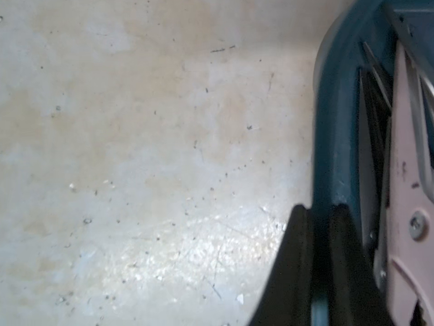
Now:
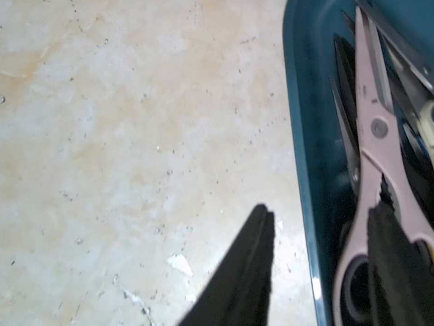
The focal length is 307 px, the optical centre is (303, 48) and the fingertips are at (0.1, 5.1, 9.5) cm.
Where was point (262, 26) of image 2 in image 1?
[247, 31]
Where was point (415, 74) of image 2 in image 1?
out of view
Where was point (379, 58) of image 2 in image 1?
[421, 121]
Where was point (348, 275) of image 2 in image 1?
out of view
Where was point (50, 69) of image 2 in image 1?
out of view
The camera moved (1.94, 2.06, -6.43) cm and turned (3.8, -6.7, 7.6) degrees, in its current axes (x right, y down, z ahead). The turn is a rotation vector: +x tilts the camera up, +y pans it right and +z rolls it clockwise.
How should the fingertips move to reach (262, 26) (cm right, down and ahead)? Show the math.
In image 1: (247, 31)
Lens distortion: small
Without the rotation = (247, 31) rotated by (-3.8, 6.7, -7.6) degrees = (283, 57)
Parallax in y = 57 - 26 = 31 px
Pixels from centre = 57 - 48 = 9 px
Depth = (focal length × move down - pixels from centre × move ahead) / parallax = (307 × 2.06 - 9 × (-6.43)) / 31 = (632.42 - (-57.87)) / 31 = 690.29 / 31 = 22.3 cm
Right of the camera = (x - centre x) × depth / focal length = (262 - 303) × 22.3 / 307 = -3.0 cm
Down from the camera = (y - centre y) × depth / focal length = (26 - 48) × 22.3 / 307 = -1.6 cm
From the fingertips = (right, down, depth) - fingertips = (-3.0, -1.6, 22.3) - (0.1, 5.1, 9.5) = (-3.1, -6.7, 12.8) cm
Between the fingers? no
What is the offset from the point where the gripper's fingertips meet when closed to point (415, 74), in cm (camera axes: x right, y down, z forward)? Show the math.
In image 1: out of view, so can't triangulate
Depth ≈ 19.2 cm
Right of the camera = (x - centre x) × depth / focal length = (415 - 303) × 19.2 / 307 = 7.0 cm
Down from the camera = (y - centre y) × depth / focal length = (74 - 48) × 19.2 / 307 = 1.6 cm
From the fingertips = (right, down, depth) - fingertips = (7.0, 1.6, 19.2) - (0.1, 5.1, 9.5) = (6.9, -3.5, 9.7) cm
Between the fingers? no
